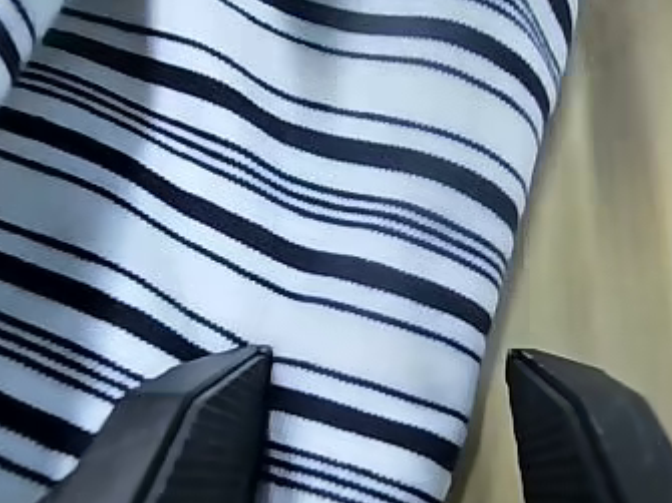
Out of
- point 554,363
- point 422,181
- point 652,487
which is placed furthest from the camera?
point 422,181

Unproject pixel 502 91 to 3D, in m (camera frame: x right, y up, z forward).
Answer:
(0.031, 0.030, 0.115)

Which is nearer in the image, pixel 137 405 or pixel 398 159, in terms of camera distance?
pixel 137 405

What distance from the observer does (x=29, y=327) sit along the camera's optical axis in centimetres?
9.5

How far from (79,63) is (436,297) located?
0.07m

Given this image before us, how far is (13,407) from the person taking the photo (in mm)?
90

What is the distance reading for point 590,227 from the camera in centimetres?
11.7

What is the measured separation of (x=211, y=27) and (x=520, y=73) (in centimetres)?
5.7

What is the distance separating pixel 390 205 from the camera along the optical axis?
0.11 meters

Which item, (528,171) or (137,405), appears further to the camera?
(528,171)

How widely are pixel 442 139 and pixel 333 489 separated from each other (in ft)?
0.21

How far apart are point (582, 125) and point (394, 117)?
4.5 cm

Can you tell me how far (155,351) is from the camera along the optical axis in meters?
0.10

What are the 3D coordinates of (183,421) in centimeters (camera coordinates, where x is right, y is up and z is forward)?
(-1.7, -1.9, 6.8)

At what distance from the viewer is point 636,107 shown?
13.1cm

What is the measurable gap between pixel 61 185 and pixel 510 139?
7.6cm

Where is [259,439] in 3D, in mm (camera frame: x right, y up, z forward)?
(-11, -27, 87)

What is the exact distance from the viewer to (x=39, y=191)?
0.339 ft

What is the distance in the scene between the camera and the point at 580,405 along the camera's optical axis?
0.218ft

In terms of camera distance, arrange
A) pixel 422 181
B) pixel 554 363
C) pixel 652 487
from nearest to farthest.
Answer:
pixel 652 487, pixel 554 363, pixel 422 181

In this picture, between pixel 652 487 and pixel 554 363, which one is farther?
pixel 554 363

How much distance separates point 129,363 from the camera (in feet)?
0.31

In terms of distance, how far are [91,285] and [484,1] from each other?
8.8 cm
